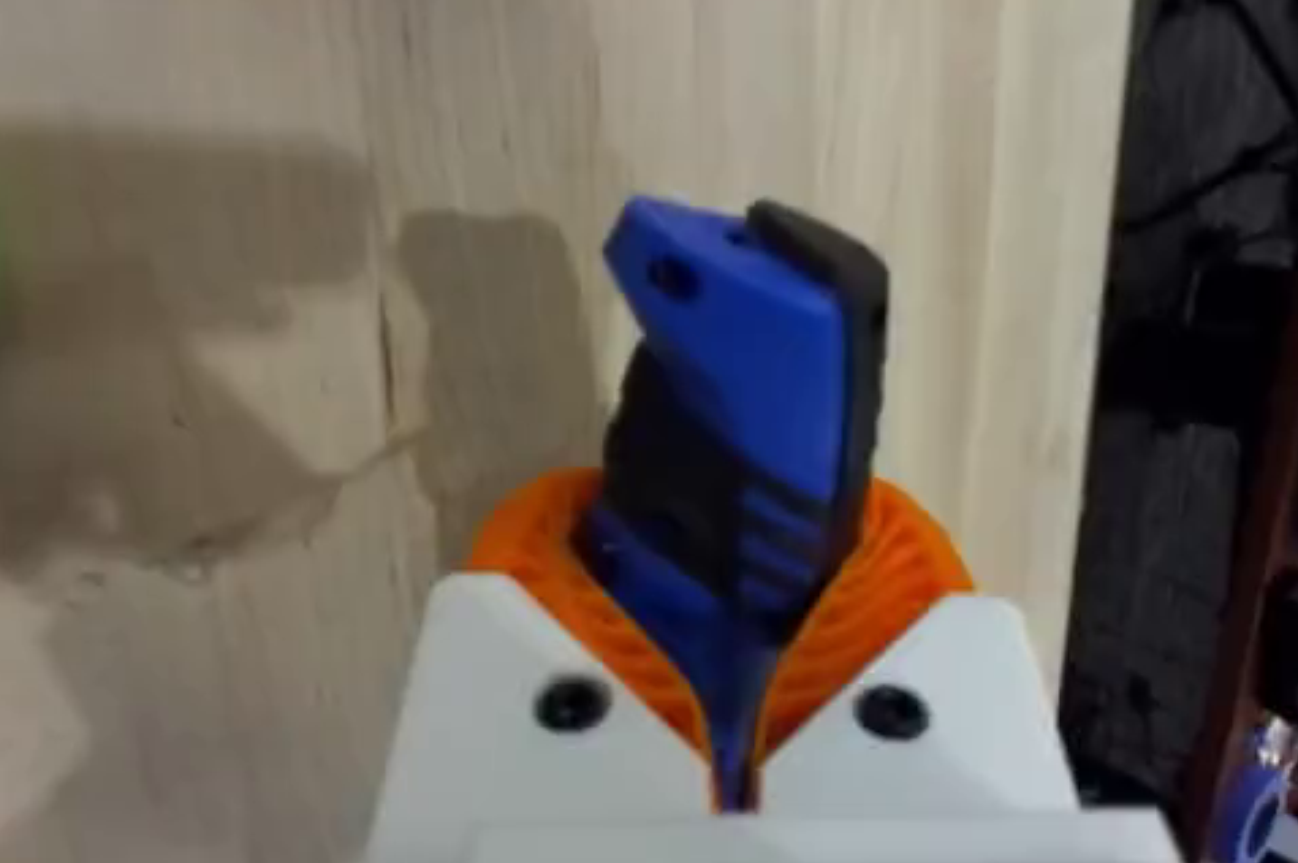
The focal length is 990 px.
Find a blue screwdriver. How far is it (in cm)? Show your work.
Pixel: (731, 430)
Edges: (602, 492), (861, 516)
Apparent size = √((861 − 602)² + (516 − 492)²) = 260 px
Real size ≈ 4.4 cm
Depth = focal length × real size ÷ apparent size = 990 × 4.4 ÷ 260 = 16.8 cm
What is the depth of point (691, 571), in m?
0.17
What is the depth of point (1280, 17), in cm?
227.3
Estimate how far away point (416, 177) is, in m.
0.22
